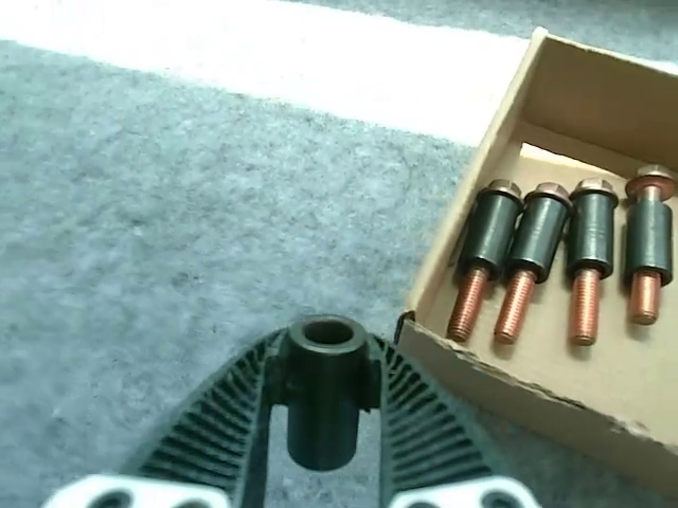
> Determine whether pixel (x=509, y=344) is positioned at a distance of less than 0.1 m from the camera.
No
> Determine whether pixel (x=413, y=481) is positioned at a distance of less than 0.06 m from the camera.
No
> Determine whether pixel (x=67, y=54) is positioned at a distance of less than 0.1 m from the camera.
No
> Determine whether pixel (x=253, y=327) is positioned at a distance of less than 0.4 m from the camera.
Yes
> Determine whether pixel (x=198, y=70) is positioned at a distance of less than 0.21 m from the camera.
No
